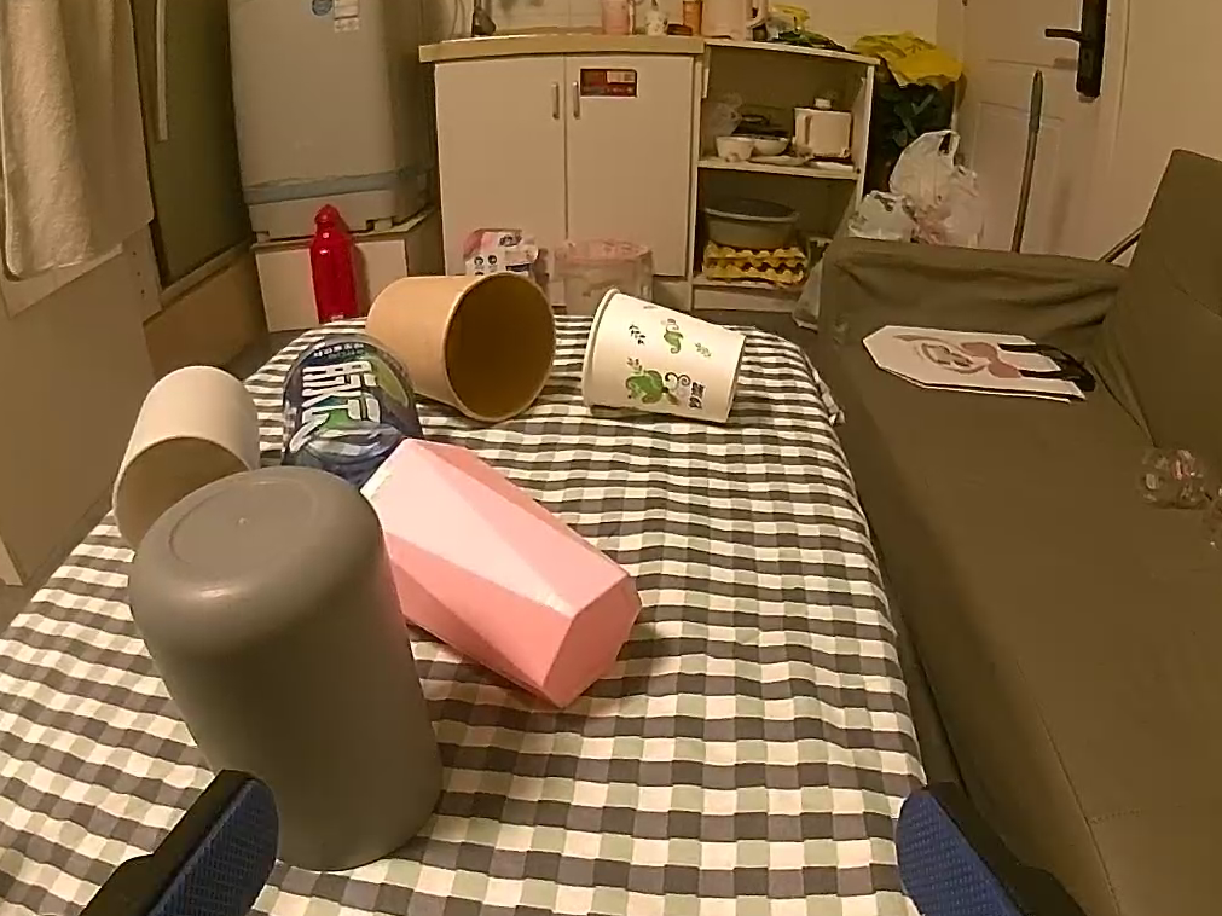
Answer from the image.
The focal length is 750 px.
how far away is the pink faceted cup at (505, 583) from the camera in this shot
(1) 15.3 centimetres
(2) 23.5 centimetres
(2) 23.5 centimetres

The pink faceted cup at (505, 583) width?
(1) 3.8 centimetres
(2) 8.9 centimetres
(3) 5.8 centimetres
(3) 5.8 centimetres

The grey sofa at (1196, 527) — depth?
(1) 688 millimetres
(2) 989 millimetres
(1) 688 millimetres

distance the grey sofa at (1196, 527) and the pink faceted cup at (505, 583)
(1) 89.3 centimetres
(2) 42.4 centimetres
(1) 89.3 centimetres

